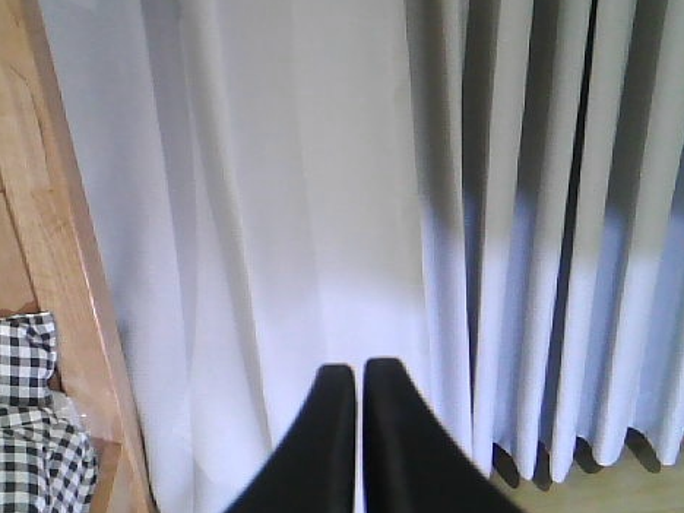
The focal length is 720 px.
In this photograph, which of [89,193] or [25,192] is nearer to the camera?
[25,192]

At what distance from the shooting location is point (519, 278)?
1127mm

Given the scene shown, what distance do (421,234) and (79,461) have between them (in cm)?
47.9

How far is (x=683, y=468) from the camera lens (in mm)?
1336

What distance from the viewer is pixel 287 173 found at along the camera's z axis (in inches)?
34.27

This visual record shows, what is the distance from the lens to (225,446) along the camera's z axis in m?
0.972

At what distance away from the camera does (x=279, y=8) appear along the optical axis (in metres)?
0.803

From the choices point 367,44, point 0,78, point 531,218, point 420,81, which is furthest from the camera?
point 531,218

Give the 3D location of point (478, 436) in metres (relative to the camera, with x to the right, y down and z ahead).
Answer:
(0.230, 0.302, 1.227)

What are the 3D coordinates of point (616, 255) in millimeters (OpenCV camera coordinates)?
(432, -2, 1138)

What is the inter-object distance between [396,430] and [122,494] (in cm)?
87.5

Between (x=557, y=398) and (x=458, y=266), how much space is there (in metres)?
0.323

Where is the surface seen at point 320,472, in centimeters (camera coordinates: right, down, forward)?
(-0.2, 2.5, 8.4)

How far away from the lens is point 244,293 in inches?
34.72

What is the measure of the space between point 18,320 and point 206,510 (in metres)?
0.358

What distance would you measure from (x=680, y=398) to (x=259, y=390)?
2.475 ft

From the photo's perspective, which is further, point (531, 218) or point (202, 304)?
point (531, 218)

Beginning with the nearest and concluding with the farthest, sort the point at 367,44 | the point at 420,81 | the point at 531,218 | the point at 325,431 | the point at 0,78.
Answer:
the point at 325,431 → the point at 0,78 → the point at 367,44 → the point at 420,81 → the point at 531,218

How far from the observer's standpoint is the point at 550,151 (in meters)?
1.007

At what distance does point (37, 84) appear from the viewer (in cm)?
70.6

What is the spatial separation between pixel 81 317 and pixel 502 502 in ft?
2.629

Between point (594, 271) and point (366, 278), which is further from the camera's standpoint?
point (594, 271)

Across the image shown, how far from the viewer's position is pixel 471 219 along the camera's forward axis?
1.062 metres
